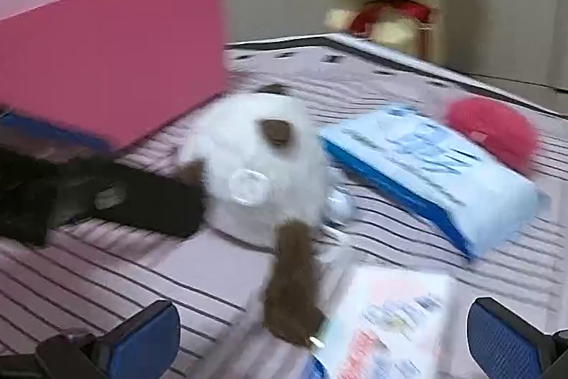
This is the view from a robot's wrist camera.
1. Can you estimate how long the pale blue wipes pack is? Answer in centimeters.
11.3 cm.
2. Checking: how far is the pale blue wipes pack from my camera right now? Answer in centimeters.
28.7 cm.
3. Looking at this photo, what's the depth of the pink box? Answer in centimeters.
30.7 cm.
